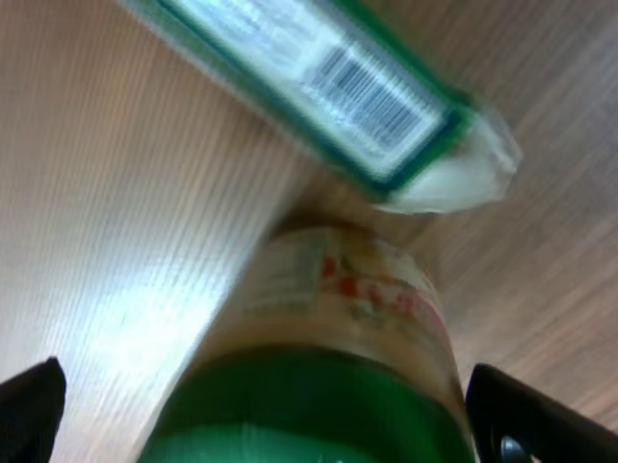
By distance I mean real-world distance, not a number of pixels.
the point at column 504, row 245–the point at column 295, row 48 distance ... 8.9 cm
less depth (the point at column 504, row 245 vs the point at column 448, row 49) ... The point at column 448, row 49
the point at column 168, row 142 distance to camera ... 13.6 cm
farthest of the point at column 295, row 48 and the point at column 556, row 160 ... The point at column 556, row 160
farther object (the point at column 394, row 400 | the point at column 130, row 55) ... The point at column 130, row 55
